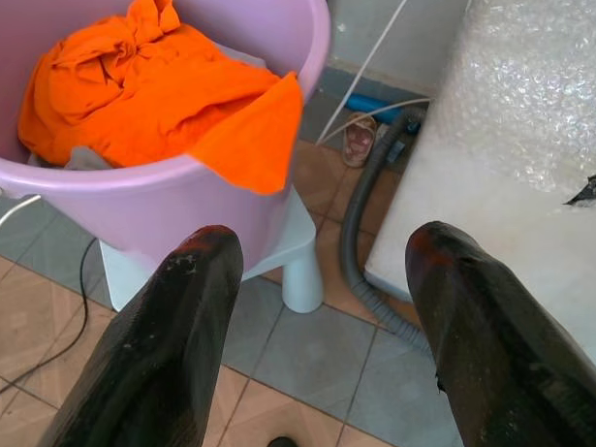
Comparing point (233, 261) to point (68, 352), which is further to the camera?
point (68, 352)

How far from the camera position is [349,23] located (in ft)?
3.06

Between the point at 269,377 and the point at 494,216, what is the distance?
53.2cm

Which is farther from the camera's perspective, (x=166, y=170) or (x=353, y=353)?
(x=353, y=353)

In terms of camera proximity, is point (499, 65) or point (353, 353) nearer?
point (499, 65)

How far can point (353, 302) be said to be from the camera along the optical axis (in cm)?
83.9

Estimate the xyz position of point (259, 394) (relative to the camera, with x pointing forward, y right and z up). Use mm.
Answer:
(764, -76, -332)

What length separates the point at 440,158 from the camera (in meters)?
0.41

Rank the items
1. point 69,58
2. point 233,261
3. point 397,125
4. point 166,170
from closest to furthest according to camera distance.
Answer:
point 233,261 → point 166,170 → point 69,58 → point 397,125

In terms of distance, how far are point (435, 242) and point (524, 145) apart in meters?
0.30

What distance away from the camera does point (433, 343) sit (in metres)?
0.09

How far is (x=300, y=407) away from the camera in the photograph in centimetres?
75.2

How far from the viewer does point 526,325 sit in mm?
61

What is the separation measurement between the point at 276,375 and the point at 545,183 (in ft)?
1.98

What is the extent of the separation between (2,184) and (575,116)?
1.307ft

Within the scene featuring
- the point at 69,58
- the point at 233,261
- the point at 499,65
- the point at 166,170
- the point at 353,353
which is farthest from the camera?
the point at 353,353

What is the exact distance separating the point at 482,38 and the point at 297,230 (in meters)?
0.35

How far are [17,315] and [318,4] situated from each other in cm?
87.5

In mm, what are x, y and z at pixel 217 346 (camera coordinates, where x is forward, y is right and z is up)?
(81, -17, -25)

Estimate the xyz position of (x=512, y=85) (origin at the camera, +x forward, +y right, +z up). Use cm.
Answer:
(30.1, 16.6, 10.7)

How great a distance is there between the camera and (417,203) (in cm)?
51.4

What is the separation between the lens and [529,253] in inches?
18.73

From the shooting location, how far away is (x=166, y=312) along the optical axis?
0.06m
